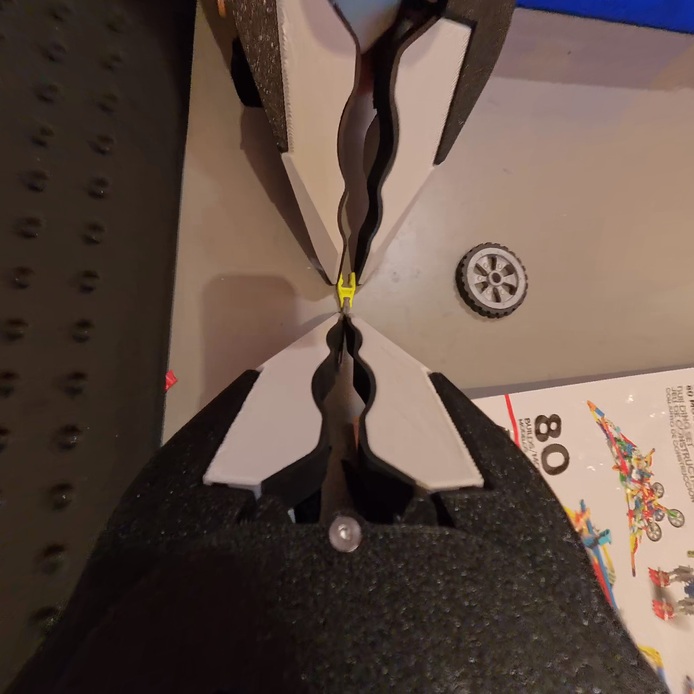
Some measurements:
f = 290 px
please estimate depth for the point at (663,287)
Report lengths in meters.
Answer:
Approx. 0.205 m.
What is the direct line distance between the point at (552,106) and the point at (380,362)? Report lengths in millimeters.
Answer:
Approx. 251 mm.
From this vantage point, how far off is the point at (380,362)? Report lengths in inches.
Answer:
Approx. 4.0 in.
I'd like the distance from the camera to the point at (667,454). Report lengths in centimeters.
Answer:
Approx. 17.9 cm.
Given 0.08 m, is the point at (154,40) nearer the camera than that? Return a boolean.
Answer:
False
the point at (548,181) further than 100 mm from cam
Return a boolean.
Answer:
True
